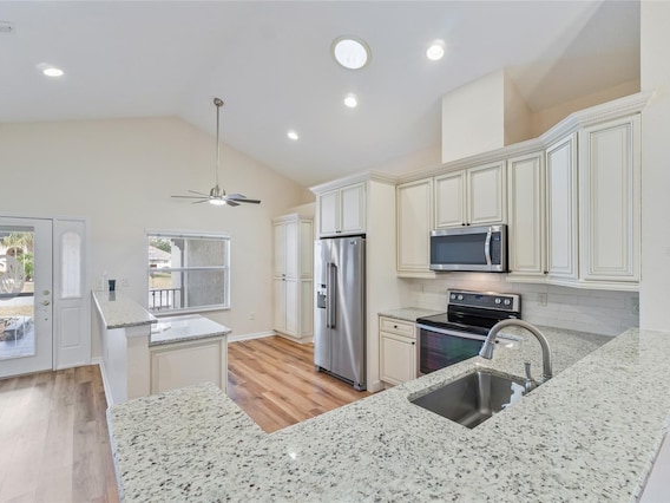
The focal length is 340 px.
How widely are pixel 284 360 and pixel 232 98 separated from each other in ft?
11.9

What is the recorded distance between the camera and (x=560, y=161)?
248 cm

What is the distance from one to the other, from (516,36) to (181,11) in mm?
2749

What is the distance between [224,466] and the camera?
2.26 ft

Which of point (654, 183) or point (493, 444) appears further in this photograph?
point (654, 183)

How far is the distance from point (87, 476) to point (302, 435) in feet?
7.92

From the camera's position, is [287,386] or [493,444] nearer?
[493,444]

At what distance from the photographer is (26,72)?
3026 millimetres

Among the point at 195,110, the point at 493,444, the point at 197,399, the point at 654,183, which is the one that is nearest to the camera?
the point at 493,444

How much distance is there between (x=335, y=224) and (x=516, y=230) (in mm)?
1967

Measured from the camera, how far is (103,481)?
2.27 meters

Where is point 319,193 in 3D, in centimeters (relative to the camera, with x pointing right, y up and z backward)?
(-21, 76, -439)

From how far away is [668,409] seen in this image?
3.24ft

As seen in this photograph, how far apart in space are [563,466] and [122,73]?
4.55 meters

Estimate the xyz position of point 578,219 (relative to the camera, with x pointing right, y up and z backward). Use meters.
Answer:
(1.65, 0.22, -2.31)

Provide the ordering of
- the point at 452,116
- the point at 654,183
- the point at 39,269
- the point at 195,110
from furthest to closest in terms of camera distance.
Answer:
the point at 195,110 > the point at 39,269 > the point at 452,116 > the point at 654,183

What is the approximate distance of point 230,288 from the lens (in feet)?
19.0

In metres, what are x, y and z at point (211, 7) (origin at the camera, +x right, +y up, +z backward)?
(-1.08, 2.13, -2.95)

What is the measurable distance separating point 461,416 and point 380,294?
223cm

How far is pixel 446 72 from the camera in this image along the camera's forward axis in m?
3.16

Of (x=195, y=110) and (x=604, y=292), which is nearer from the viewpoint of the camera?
(x=604, y=292)

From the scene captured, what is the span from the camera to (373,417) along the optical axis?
3.30 ft

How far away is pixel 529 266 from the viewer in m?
2.81
